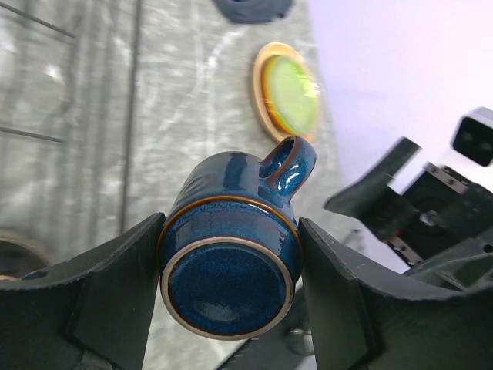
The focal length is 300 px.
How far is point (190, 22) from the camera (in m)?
0.44
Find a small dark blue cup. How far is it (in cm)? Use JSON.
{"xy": [229, 252], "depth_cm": 10.5}
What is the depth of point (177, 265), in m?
0.11
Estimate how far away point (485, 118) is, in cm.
27.0
